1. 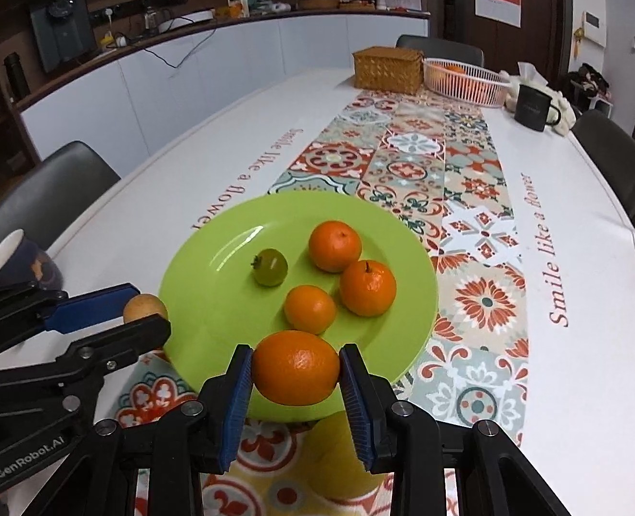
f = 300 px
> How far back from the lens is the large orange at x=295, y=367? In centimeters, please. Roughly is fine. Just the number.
11
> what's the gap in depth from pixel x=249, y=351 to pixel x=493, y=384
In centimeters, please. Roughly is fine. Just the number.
6
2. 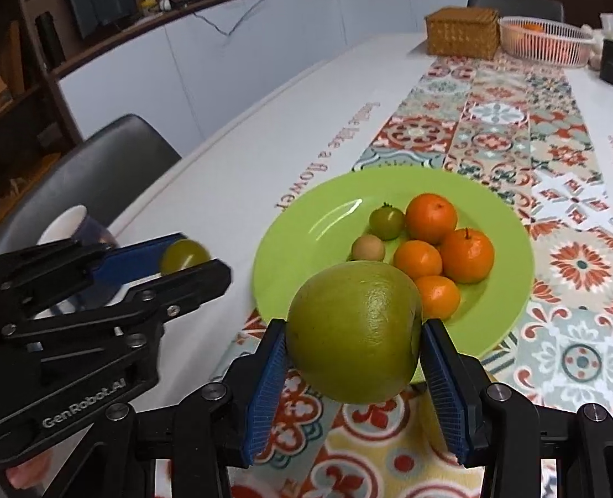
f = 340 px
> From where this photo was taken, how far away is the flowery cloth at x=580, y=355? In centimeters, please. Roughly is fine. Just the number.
17
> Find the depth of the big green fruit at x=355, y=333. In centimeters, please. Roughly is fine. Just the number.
9
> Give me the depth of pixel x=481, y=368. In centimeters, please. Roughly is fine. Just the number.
8
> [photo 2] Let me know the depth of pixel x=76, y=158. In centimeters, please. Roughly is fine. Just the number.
45
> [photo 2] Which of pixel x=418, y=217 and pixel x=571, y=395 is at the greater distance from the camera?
pixel x=418, y=217
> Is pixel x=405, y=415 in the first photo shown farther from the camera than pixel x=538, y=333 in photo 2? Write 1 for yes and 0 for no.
0
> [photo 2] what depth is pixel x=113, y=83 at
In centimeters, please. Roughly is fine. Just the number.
78
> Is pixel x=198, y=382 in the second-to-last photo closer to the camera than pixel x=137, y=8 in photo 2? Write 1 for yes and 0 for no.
1
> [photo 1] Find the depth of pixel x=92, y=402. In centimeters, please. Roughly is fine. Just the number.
7
